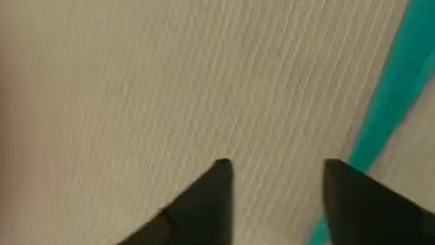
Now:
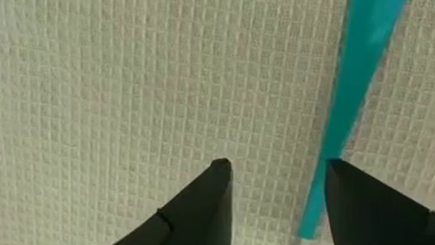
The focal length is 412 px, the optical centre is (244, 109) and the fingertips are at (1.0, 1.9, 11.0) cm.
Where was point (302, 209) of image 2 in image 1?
[307, 232]
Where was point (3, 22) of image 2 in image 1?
[117, 27]
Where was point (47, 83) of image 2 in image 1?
[135, 79]
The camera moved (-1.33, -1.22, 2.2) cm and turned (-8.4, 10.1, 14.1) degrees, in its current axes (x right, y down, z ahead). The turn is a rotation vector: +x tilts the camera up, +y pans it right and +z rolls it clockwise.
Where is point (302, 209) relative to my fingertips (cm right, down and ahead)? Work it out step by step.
Match in image 1: (307, 232)
Lens distortion: small
Corrected for the turn = (307, 232) rotated by (8.4, -10.1, -14.1) degrees = (253, 158)
Disparity in y = 158 - 209 = -51 px
Pixels from centre = 158 - 109 = 49 px
Depth = (focal length * move down - pixels from centre * move ahead) / disparity = (412 * (-1.22) - 49 * 2.2) / (-51) = (-502.64 - 107.8) / (-51) = -610.44 / (-51) = 12.0 cm
Right of the camera = (x - centre x) * depth / focal length = (302 - 244) * 12.0 / 412 = 1.7 cm
Down from the camera = (y - centre y) * depth / focal length = (209 - 109) * 12.0 / 412 = 2.9 cm
From the fingertips = (right, down, depth) - fingertips = (1.7, 2.9, 12.0) - (1.0, 1.9, 11.0) = (0.7, 1.0, 1.0) cm
Between the fingers? maybe
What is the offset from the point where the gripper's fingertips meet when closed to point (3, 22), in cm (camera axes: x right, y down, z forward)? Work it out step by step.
Match in image 1: (117, 27)
Lens distortion: small
Corrected for the turn = (117, 27) rotated by (8.4, -10.1, -14.1) degrees = (-1, 1)
Disparity in y = 1 - 22 = -21 px
Pixels from centre = 1 - 109 = -108 px
Depth = (focal length * move down - pixels from centre * move ahead) / disparity = (412 * (-1.22) - (-108) * 2.2) / (-21) = (-502.64 - (-237.6)) / (-21) = -265.04 / (-21) = 12.6 cm
Right of the camera = (x - centre x) * depth / focal length = (3 - 244) * 12.6 / 412 = -7.4 cm
Down from the camera = (y - centre y) * depth / focal length = (22 - 109) * 12.6 / 412 = -2.7 cm
From the fingertips = (right, down, depth) - fingertips = (-7.4, -2.7, 12.6) - (1.0, 1.9, 11.0) = (-8.4, -4.6, 1.6) cm
Between the fingers? no
